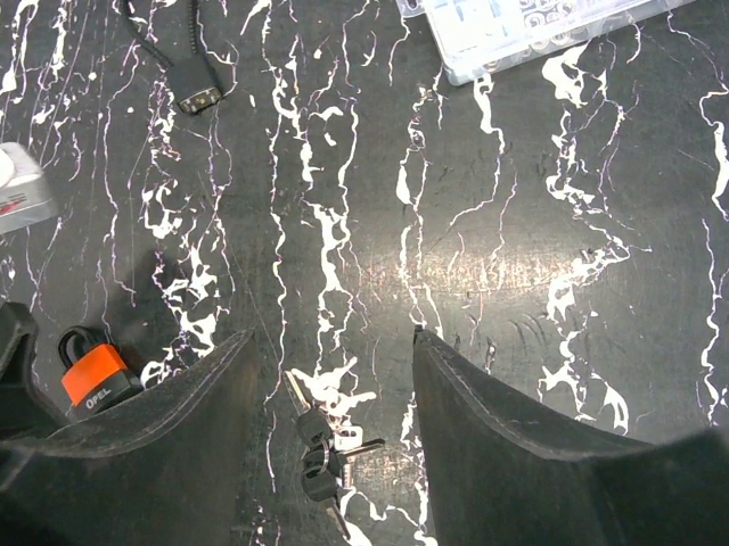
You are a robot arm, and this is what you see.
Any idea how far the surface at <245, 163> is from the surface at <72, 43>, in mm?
About 193 millimetres apart.
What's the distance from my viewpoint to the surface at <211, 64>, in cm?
I'd estimate 37.7 centimetres.
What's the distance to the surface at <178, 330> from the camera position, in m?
Maybe 0.354 metres.
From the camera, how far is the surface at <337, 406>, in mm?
331 millimetres from the camera.
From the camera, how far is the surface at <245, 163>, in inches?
It's roughly 14.3 inches from the lens.
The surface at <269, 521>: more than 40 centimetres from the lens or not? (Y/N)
N
